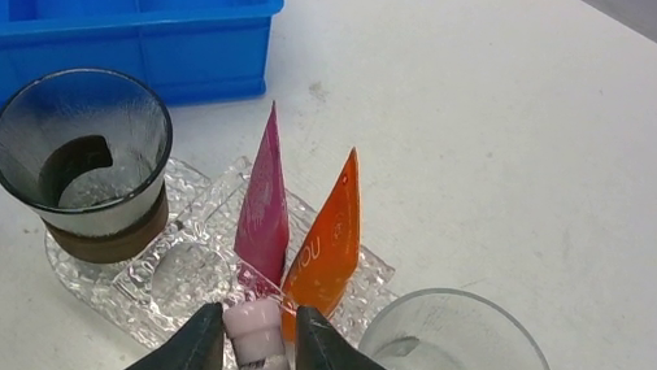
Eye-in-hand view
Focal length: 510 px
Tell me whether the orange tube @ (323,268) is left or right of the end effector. Right
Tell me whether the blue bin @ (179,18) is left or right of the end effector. Left
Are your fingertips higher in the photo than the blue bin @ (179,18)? No
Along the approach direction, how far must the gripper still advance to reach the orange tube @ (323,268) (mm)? 47 mm
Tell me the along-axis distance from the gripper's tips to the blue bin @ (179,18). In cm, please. 22.3 cm
